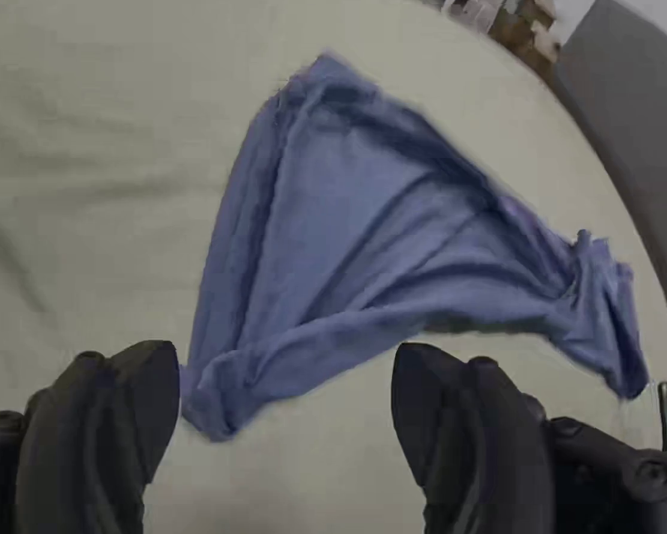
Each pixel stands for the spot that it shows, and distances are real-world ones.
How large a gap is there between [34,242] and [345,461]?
0.834ft

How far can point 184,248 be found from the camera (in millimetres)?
227

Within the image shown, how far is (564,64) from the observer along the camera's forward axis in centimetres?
103.9

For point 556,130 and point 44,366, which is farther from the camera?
point 556,130

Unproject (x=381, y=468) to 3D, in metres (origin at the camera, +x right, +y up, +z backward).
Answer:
(0.036, -0.138, -0.210)

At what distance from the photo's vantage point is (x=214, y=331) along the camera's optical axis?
0.209 meters

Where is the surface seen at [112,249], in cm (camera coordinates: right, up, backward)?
(-15.0, 0.6, -20.1)

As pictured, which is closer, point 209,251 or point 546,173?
point 209,251

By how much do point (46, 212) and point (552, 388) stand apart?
0.489 metres

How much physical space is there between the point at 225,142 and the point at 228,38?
211 millimetres

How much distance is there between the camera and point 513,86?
83.3 centimetres

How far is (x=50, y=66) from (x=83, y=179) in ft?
0.579

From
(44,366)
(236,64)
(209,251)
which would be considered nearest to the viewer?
(44,366)

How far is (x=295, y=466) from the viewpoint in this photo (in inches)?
7.65

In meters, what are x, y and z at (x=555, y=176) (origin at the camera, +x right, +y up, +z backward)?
(0.464, 0.160, -0.599)

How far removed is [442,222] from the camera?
340mm

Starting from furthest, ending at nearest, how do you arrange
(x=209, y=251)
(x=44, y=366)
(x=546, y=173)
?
(x=546, y=173) > (x=209, y=251) > (x=44, y=366)

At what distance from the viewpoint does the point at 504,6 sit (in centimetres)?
442.5

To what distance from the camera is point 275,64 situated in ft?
1.237

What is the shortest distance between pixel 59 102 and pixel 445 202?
1.345ft

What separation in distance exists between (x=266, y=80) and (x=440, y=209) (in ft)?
0.818

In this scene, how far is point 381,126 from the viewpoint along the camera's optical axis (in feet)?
1.188
